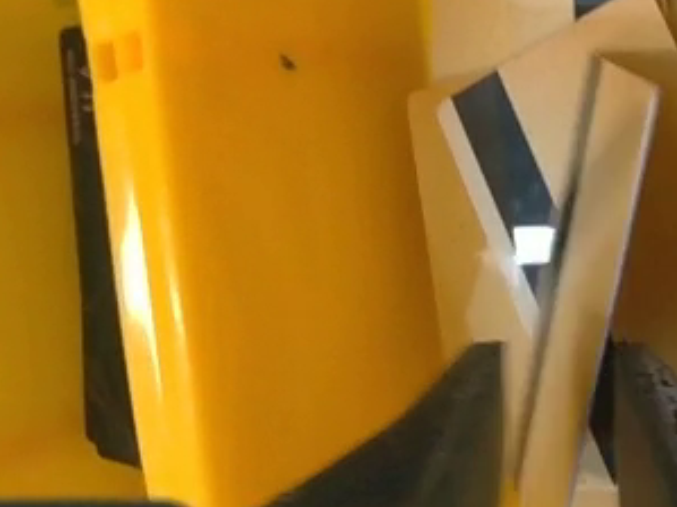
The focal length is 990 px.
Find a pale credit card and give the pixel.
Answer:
(585, 250)

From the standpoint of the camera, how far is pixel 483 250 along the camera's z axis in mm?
202

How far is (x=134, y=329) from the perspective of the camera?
0.191 meters

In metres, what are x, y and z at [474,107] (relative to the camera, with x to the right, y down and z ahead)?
(0.027, -0.029, 0.197)

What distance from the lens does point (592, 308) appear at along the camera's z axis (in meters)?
0.143

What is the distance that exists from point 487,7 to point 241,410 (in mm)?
93

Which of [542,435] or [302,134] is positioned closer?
[542,435]

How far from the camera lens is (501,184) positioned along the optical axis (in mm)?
195

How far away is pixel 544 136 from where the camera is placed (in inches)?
7.35

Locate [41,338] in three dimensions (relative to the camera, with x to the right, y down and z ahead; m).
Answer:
(-0.078, 0.023, 0.296)

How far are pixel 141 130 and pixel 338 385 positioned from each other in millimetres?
64

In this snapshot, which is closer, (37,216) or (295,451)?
(295,451)

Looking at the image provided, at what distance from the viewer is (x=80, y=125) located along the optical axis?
0.286m

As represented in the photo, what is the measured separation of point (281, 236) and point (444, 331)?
1.70 inches

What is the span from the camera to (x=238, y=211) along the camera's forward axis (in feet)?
0.623

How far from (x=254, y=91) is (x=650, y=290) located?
0.083 m

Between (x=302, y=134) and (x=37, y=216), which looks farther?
(x=37, y=216)

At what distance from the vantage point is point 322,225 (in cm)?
20.3
